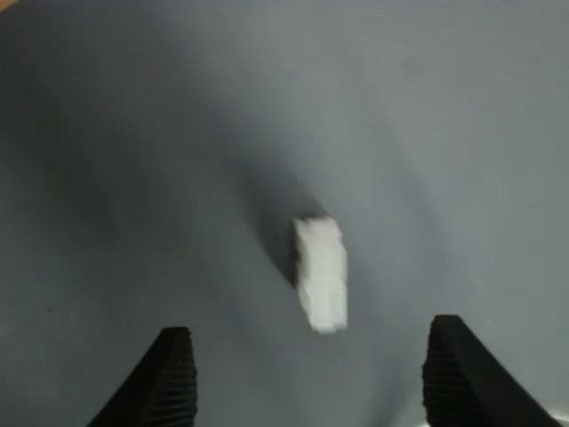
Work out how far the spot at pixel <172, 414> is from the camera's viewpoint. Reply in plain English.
Approximately 10.1 centimeters.
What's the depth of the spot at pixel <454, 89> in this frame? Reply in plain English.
The depth is 15.1 centimeters.
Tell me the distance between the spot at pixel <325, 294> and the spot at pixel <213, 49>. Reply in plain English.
Estimated: 7.2 centimeters.
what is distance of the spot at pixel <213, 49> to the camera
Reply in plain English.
Its depth is about 14.4 centimeters.
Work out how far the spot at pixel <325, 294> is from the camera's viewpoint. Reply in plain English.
14.7 centimeters from the camera.
